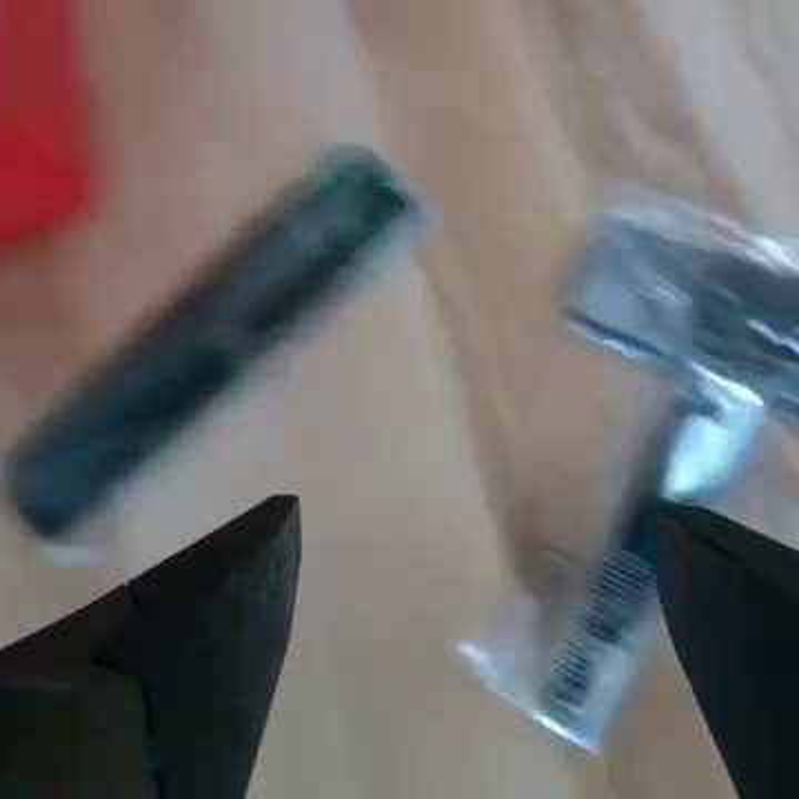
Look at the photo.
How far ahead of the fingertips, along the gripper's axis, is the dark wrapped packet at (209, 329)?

Estimated 8.5 cm.

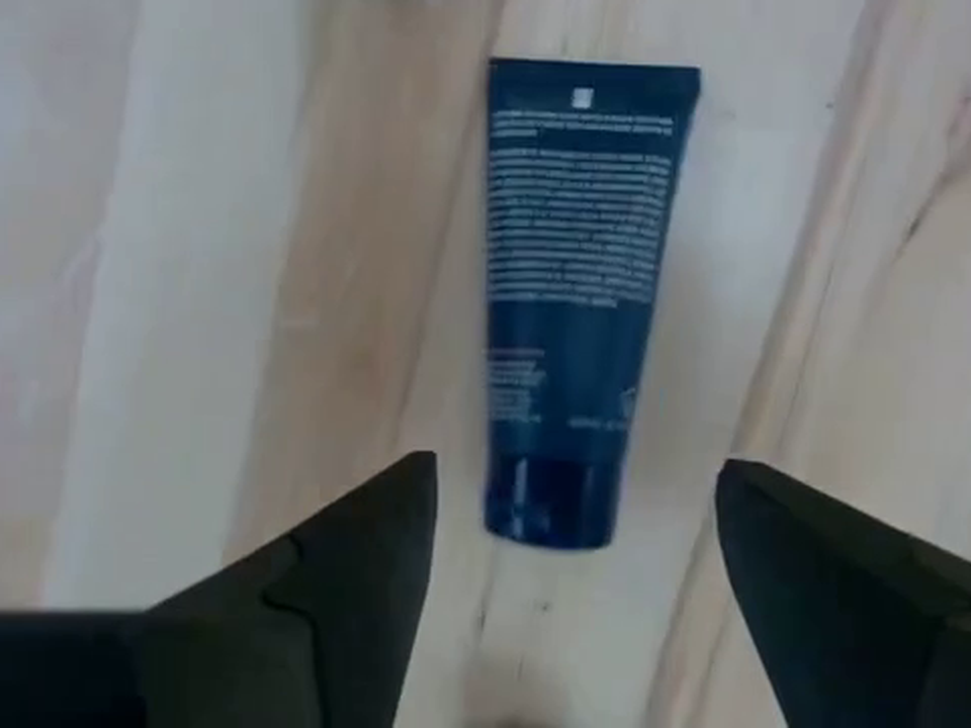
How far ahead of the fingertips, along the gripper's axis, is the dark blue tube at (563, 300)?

Estimated 3.2 cm.

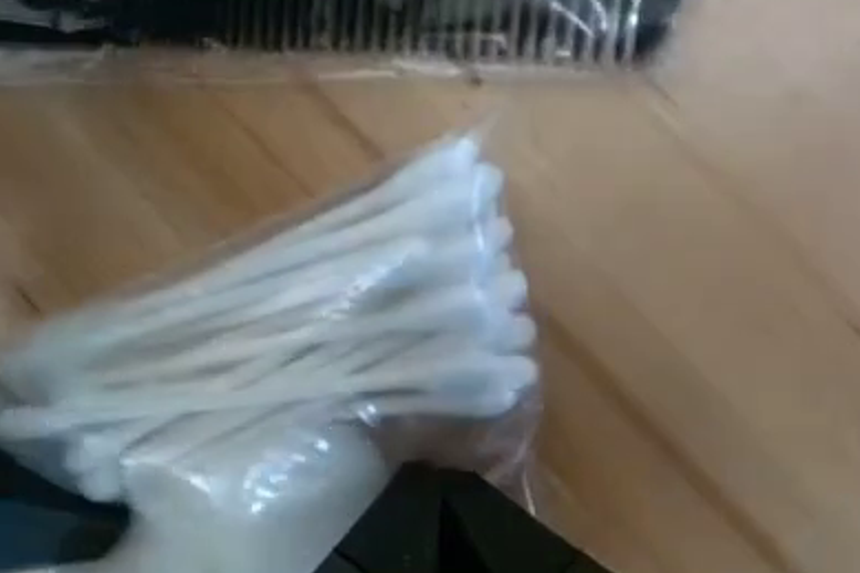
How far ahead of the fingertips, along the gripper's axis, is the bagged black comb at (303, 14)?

Estimated 1.5 cm.

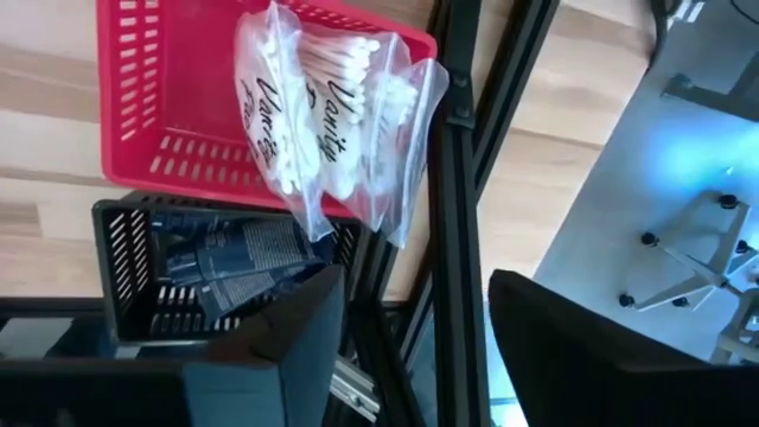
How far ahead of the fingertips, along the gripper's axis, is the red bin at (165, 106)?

Estimated 14.3 cm.

